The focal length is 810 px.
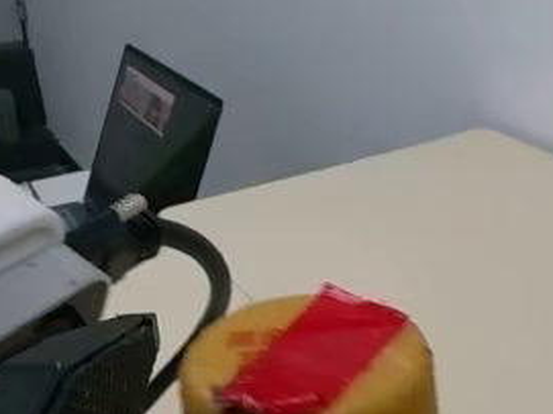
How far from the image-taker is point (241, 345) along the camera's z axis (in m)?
0.09

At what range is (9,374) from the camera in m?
0.08

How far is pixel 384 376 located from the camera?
0.267 ft

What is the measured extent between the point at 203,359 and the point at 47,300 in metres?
0.04

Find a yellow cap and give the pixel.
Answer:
(311, 406)

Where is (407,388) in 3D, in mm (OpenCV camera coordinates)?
(14, 19, 81)

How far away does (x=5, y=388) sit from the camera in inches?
2.96

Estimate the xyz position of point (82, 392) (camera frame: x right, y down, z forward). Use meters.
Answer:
(-0.018, 0.018, 0.077)

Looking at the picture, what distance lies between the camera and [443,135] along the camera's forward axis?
0.91 m

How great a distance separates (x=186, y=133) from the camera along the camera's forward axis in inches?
33.85

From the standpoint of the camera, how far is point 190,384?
84mm

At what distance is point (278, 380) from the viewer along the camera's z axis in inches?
3.24
